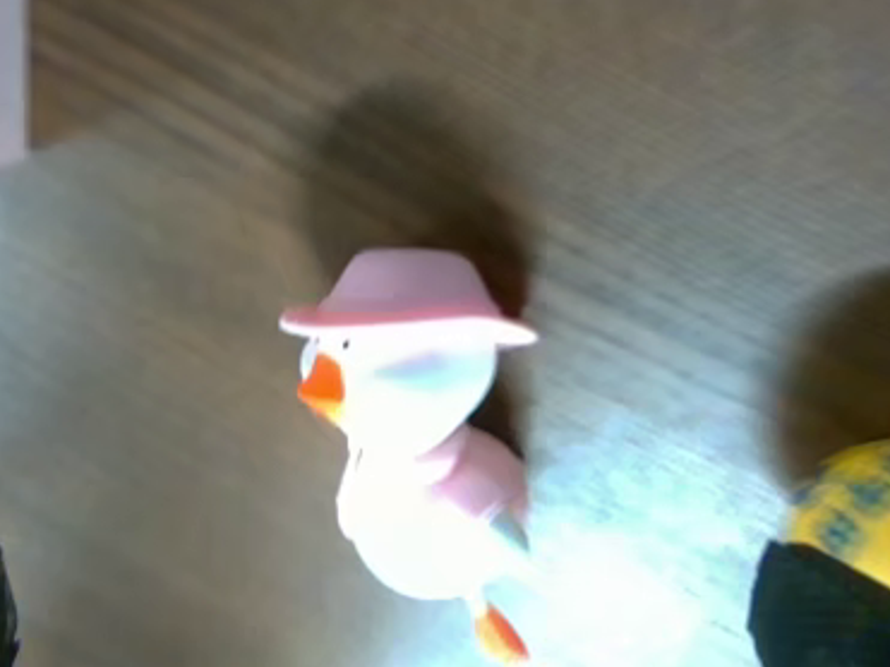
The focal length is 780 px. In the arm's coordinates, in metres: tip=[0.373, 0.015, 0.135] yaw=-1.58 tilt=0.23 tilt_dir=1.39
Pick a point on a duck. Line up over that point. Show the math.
Duck: at (406, 334)
Where the gripper would land: (502, 235)
Offset right in the picture ≈ -0.018 m
Offset up in the picture ≈ -0.011 m
Picture right, in the arm's axes = (cos(yaw), sin(yaw)) = (cos(-1.58), sin(-1.58)) = (-0.009, -1.000)
Picture up, in the arm's axes = (-sin(yaw), cos(yaw)) = (1.000, -0.009)
Move = offset right × picture right + offset up × picture up = -0.018 × (-0.009, -1.000) + (-0.011) × (1.000, -0.009) = (-0.011, 0.018) m
New position = tip + move = (0.373, 0.015) + (-0.011, 0.018) = (0.362, 0.033) m
Length of the move = √((-0.011)² + 0.018²) = 0.021 m
Lined up already (within 0.02 m)? 0.021 ≥ 0.02, so no
